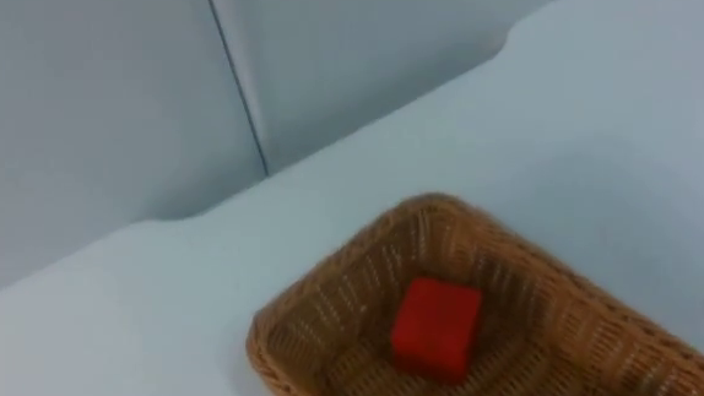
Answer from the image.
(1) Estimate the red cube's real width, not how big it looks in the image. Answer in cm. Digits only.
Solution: 5.1
